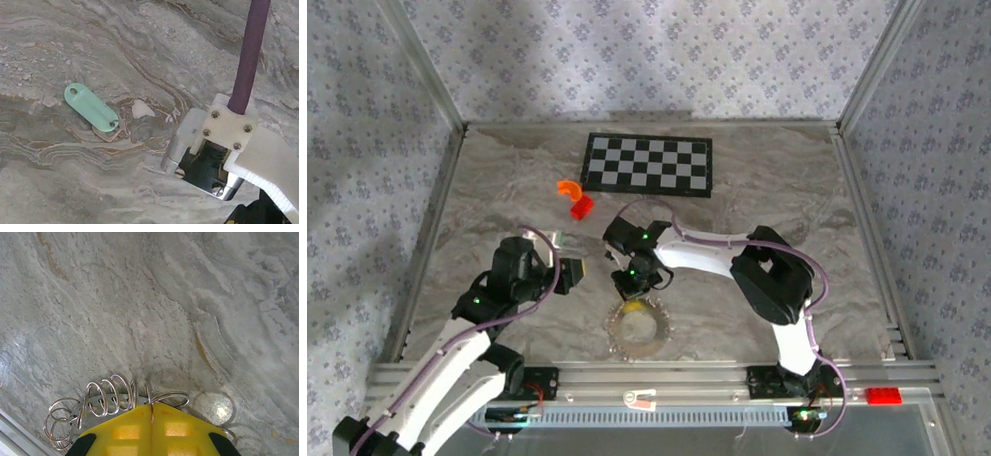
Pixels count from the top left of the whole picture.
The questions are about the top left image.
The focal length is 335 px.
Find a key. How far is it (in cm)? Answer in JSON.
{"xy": [91, 107], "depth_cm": 26.0}
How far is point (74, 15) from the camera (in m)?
0.29
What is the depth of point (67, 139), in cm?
24.7
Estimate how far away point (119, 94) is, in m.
0.28
